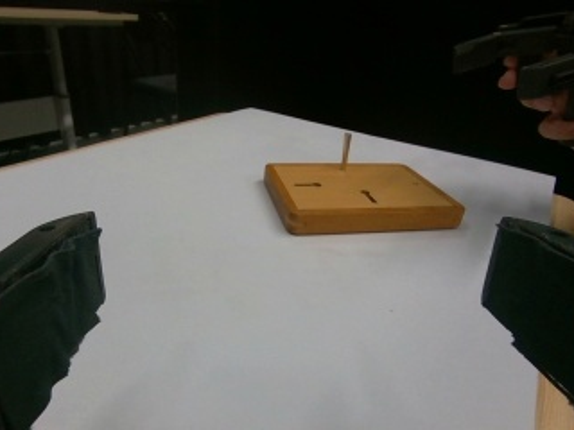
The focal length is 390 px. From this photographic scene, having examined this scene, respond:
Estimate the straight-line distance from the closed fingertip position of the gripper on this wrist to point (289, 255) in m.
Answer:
0.20

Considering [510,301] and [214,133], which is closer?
[510,301]

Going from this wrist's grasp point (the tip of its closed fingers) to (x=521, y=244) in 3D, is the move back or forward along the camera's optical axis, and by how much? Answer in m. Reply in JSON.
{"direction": "back", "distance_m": 0.029}

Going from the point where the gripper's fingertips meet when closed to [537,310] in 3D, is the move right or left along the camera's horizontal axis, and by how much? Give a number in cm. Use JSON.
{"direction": "right", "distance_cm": 4.9}

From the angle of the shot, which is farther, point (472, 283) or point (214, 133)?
point (214, 133)

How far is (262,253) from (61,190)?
0.727 feet

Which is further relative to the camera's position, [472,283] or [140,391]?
[472,283]

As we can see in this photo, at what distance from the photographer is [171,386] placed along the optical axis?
195mm

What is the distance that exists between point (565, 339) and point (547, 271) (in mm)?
13

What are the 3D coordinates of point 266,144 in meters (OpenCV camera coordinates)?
(-0.031, -0.103, 0.566)

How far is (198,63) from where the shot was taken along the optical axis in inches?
55.71

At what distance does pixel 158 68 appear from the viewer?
2.45m

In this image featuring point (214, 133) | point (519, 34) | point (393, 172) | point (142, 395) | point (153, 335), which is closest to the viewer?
point (142, 395)

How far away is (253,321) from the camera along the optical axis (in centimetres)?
24.4

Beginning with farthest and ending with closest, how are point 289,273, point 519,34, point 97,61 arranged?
point 97,61
point 519,34
point 289,273

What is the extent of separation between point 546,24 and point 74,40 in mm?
2283

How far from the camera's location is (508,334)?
0.858ft

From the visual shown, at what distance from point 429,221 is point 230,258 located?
192 millimetres

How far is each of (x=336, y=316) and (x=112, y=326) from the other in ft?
0.46

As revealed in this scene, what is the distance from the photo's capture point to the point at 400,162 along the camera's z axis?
1.799ft

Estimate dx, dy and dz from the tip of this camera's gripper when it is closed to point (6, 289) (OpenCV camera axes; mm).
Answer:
(-44, 4, -57)

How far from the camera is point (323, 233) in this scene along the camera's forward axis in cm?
35.1

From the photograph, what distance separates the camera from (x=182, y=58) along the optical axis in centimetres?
150.0

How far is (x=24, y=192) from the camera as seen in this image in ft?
1.18

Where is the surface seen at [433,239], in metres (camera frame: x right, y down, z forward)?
(0.132, 0.022, 0.364)

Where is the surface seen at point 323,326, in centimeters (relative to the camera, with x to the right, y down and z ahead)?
(2.3, 7.1, 24.8)

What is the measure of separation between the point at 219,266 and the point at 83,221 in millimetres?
212
